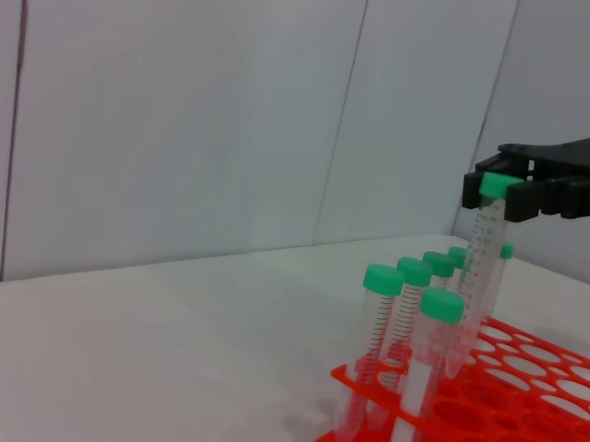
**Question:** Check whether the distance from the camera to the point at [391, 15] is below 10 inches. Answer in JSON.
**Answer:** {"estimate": false}

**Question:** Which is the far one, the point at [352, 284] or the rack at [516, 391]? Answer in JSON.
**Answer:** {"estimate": "point at [352, 284]"}

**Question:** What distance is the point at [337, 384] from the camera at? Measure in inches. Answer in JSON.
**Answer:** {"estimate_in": 16.5}

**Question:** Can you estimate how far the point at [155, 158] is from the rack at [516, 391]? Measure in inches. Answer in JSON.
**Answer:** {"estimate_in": 14.7}

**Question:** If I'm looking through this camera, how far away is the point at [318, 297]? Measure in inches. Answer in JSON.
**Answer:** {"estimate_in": 22.7}

